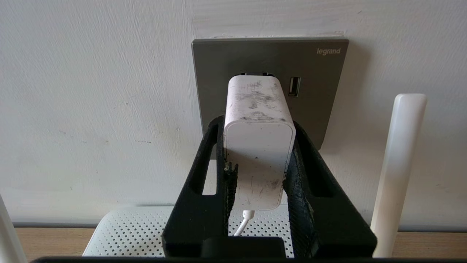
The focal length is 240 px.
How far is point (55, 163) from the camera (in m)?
0.205
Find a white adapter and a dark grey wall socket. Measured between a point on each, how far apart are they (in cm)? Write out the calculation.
White adapter: pixel (258, 125), depth: about 9.4 cm
Dark grey wall socket: pixel (304, 60), depth: about 13.7 cm
Offset in the image plane: about 5.0 cm
Depth offset = 13.7 - 9.4 = 4.3 cm
Distance = sqrt(offset in the image plane^2 + depth offset^2) = sqrt(5.0^2 + 4.3^2) = 6.6 cm
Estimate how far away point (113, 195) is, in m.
0.226
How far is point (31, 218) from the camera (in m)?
0.247
